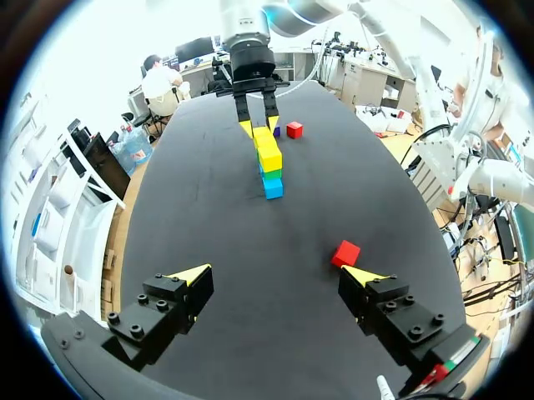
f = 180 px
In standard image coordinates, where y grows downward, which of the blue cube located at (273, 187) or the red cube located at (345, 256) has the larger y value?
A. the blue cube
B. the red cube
B
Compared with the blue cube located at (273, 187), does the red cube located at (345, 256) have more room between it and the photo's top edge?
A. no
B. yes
B
